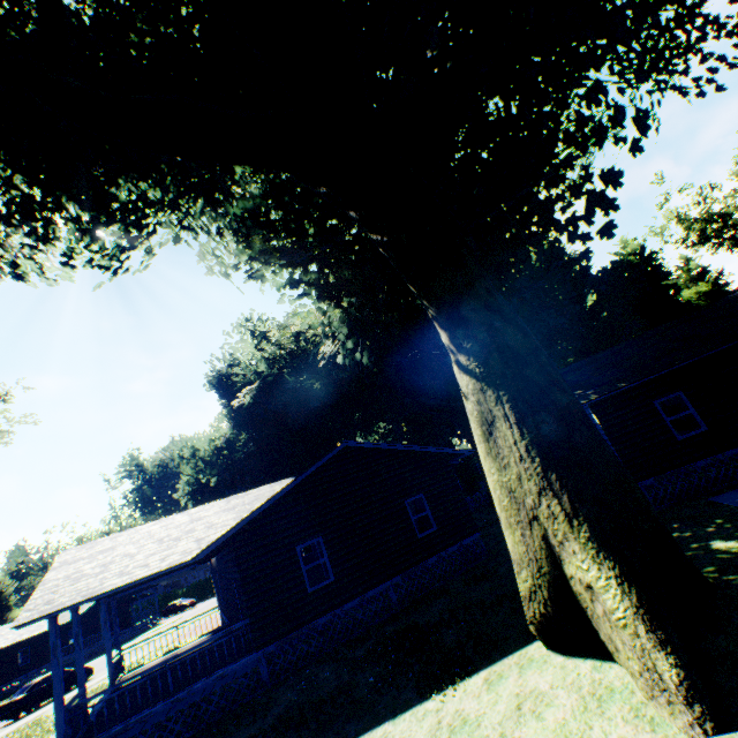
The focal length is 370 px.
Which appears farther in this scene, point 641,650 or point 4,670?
point 4,670

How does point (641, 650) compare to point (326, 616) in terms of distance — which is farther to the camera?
point (326, 616)

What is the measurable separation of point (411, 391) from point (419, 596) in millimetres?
14835

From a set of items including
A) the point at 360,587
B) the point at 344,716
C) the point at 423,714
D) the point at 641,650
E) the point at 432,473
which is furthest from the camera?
the point at 432,473

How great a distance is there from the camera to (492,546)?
59.9 ft

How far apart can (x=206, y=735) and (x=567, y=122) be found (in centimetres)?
3147

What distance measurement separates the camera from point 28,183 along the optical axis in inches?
594

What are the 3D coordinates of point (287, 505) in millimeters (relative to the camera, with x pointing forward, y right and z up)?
(14211, -3131, -5262)

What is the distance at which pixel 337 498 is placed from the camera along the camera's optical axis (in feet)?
49.4

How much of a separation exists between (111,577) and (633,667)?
44.5 ft

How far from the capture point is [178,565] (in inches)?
459

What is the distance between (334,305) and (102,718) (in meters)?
16.5

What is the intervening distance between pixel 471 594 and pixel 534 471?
765 cm

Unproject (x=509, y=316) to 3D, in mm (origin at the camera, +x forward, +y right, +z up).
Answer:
(8898, 3379, 1265)

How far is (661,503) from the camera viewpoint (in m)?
14.3

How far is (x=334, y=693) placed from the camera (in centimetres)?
951

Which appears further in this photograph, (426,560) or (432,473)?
(432,473)

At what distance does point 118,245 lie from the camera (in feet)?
43.7

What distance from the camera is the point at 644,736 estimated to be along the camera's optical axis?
16.0 ft

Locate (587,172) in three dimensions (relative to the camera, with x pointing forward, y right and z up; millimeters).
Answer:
(17062, 10104, 9091)

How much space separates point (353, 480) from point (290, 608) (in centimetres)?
504

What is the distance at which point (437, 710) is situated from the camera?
7121mm

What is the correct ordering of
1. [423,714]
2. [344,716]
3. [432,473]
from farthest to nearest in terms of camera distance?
1. [432,473]
2. [344,716]
3. [423,714]
